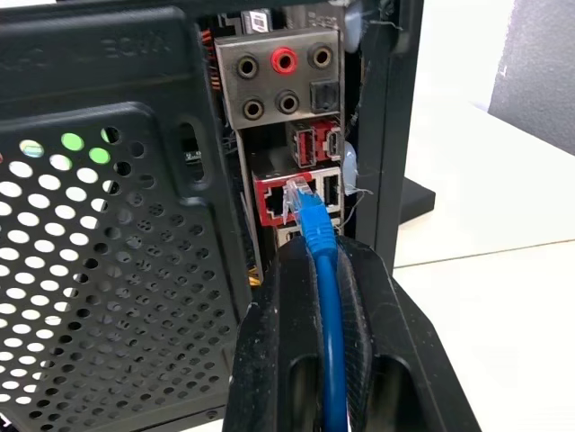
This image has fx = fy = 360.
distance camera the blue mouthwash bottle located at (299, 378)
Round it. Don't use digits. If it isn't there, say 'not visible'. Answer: not visible
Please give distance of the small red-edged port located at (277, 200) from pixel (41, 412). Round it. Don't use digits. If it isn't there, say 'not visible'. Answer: Thirteen centimetres
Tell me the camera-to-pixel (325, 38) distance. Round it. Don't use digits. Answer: Ten centimetres
